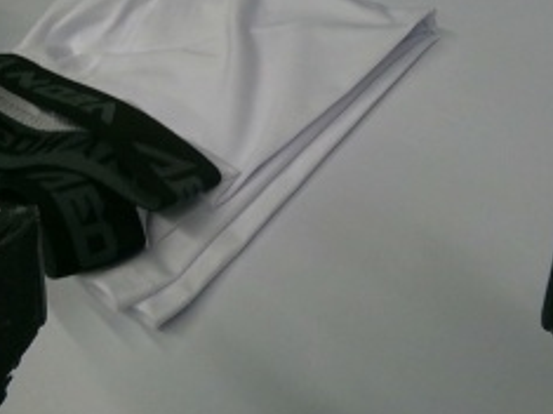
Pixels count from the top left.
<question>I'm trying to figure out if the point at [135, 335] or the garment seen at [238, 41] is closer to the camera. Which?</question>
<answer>The point at [135, 335], it seems.</answer>
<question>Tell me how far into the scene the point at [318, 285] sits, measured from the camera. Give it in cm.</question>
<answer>Close to 18.2 cm.</answer>
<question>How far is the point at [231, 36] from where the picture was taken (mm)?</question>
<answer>About 281 mm.</answer>
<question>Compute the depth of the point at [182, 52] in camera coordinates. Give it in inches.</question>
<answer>Around 11.1 in.</answer>
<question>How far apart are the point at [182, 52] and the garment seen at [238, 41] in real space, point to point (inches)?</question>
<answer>Approximately 1.3 in.</answer>
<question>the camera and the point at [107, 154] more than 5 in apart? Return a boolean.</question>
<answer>True</answer>
